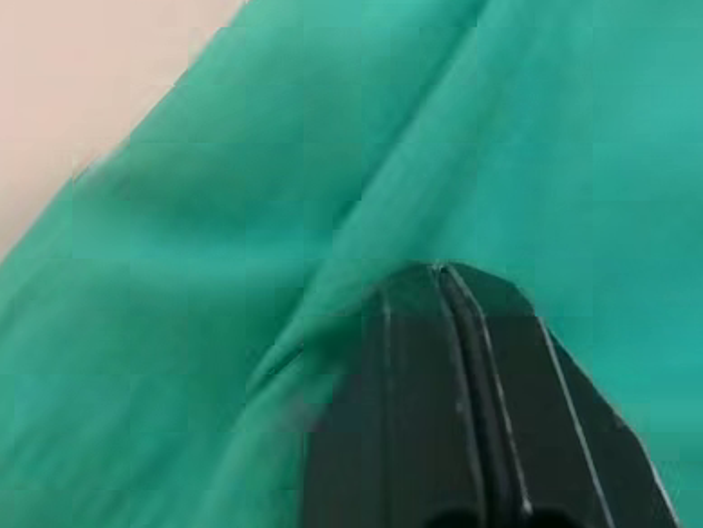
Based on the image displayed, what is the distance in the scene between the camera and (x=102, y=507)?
0.08 m

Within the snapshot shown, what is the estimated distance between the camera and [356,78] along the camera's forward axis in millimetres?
97

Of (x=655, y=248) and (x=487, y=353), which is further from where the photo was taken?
(x=655, y=248)

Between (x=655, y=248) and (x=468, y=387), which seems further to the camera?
(x=655, y=248)

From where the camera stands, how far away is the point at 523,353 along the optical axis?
6.9cm

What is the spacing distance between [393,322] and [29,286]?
4.8 centimetres

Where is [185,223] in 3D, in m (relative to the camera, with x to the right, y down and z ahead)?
(-0.022, -0.005, 0.093)

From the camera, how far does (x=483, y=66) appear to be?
0.316ft

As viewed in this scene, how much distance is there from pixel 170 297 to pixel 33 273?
0.060ft

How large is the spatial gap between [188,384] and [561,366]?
0.145 ft

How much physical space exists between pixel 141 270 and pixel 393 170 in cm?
3.4

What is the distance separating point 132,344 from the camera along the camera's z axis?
8.7 centimetres

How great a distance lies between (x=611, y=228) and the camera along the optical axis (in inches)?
3.81

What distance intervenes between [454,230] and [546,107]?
0.90 inches

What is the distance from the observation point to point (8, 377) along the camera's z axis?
0.283 ft

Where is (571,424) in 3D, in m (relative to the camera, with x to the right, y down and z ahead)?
(0.020, 0.014, 0.064)

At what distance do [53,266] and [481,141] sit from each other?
2.27 inches

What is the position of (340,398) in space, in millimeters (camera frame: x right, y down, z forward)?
(-1, 13, 70)

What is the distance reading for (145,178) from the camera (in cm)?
9.3

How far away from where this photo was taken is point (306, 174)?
95 mm

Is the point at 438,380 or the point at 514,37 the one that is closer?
the point at 438,380
